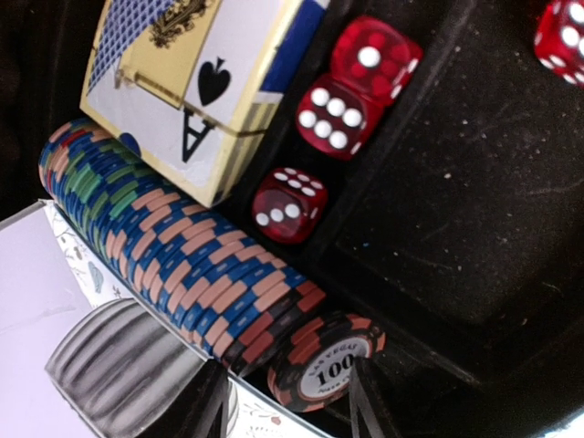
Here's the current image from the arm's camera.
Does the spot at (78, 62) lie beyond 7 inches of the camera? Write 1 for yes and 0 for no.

0

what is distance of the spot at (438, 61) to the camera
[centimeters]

5.6 centimeters

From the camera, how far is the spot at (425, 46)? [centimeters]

6.1 centimeters

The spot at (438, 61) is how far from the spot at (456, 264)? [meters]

0.055 meters

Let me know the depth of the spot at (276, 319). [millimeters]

75 millimeters

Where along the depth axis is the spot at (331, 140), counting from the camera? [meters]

0.069 meters

